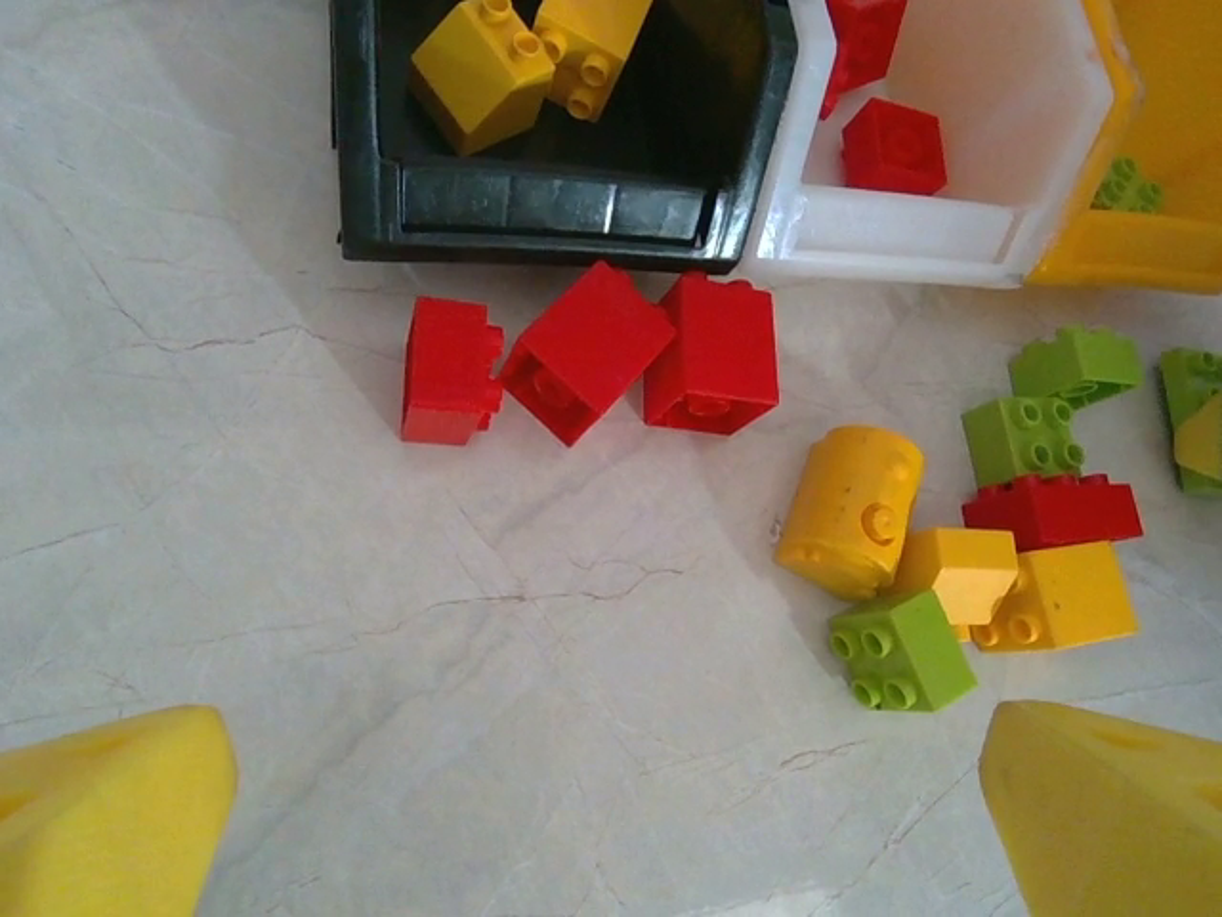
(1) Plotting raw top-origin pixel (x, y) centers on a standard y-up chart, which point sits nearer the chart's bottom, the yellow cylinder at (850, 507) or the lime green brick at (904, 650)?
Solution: The yellow cylinder.
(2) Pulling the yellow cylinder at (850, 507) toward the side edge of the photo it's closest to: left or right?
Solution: Right.
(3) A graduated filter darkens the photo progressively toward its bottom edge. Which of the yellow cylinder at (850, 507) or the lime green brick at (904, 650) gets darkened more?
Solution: The lime green brick.
